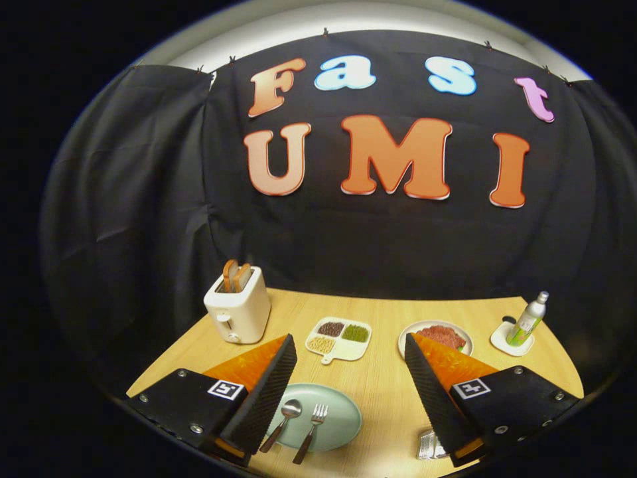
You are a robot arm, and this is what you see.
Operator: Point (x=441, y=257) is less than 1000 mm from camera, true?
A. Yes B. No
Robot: A
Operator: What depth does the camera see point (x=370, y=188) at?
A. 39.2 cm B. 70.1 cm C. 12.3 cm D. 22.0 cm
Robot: B
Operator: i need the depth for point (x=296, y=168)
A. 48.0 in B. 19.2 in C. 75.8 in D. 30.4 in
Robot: D
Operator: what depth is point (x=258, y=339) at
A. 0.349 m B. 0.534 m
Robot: B
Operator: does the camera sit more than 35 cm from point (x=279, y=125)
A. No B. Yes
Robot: B
